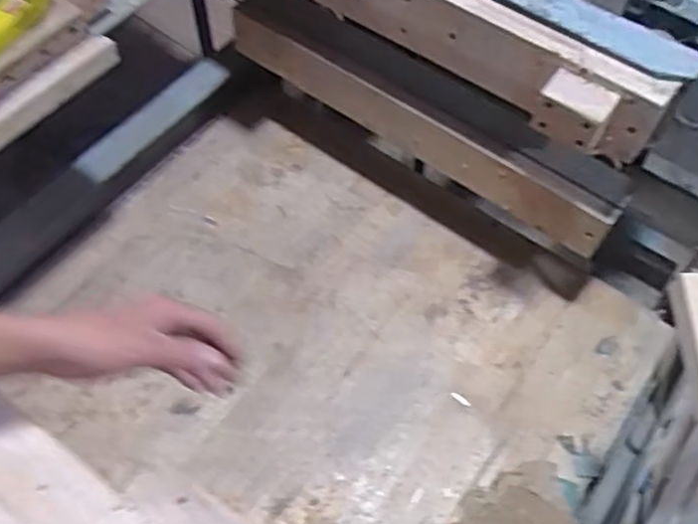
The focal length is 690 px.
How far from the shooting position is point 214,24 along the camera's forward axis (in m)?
2.130

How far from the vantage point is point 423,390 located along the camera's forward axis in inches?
39.54

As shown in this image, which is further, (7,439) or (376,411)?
(376,411)

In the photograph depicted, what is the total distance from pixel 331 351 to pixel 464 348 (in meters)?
0.203

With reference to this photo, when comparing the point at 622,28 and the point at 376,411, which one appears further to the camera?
the point at 376,411

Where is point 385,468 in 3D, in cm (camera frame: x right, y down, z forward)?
(5.0, 28.7, 95.2)

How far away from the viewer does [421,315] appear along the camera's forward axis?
3.512 feet

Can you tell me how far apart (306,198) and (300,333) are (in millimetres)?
265

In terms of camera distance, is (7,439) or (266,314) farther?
(266,314)

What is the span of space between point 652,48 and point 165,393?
0.784 meters

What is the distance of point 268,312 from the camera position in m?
1.092

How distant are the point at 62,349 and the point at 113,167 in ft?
2.611

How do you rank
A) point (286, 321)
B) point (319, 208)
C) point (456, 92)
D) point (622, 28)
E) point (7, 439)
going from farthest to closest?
point (319, 208) → point (286, 321) → point (456, 92) → point (622, 28) → point (7, 439)

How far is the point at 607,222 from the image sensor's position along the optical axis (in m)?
0.909

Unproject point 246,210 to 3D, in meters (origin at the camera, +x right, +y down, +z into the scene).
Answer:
(-0.175, -0.088, 1.182)

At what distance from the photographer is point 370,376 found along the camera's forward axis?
102.5 cm

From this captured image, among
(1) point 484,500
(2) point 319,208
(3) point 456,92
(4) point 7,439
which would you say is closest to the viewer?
(4) point 7,439

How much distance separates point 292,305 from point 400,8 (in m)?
0.477

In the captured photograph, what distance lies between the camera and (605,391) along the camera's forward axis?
1.010 m

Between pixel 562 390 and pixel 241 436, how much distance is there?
0.473m

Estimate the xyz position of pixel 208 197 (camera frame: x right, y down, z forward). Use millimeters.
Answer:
(-243, -111, 1197)

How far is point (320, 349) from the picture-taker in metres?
1.058

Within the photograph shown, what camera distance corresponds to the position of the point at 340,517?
3.026 ft
